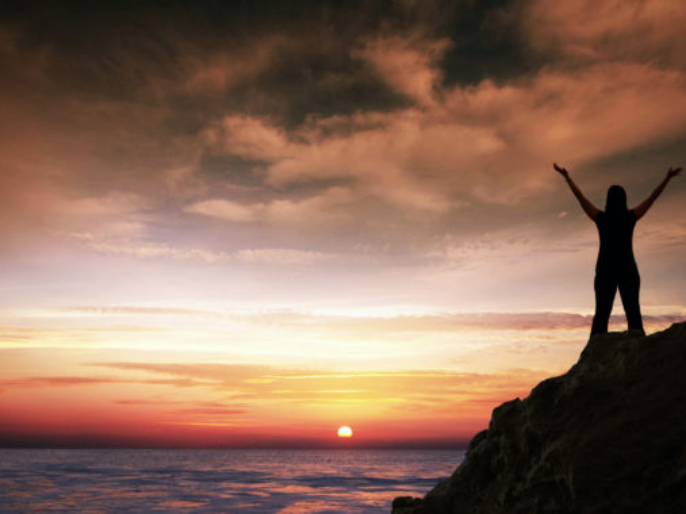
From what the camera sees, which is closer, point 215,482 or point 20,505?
point 20,505

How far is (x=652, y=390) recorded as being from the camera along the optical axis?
227 inches

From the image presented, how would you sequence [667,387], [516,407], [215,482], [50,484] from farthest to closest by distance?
[215,482] > [50,484] > [516,407] > [667,387]

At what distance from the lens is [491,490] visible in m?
7.05

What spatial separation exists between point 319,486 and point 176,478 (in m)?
18.9

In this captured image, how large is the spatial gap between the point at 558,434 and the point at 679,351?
5.39ft

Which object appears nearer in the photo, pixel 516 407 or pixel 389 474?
pixel 516 407

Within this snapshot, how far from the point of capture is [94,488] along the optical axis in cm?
3990

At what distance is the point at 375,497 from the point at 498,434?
3409 cm

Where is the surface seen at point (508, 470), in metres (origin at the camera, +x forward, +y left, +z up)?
(6.90, -2.13, -2.74)

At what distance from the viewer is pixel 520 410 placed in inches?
290

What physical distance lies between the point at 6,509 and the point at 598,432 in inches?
1214

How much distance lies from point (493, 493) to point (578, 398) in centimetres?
178

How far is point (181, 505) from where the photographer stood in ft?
98.8

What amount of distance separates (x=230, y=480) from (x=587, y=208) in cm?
5443

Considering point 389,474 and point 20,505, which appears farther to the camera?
point 389,474

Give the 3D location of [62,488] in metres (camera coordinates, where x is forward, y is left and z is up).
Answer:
(39.57, 19.98, -16.59)

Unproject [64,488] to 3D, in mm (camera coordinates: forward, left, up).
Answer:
(39634, 19920, -16615)

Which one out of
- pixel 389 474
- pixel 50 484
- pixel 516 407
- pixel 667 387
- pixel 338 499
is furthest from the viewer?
pixel 389 474

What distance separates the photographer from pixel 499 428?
7.43 meters

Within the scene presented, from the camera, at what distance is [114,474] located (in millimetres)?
64632

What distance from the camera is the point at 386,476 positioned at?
6984 cm

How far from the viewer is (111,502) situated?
30654 millimetres
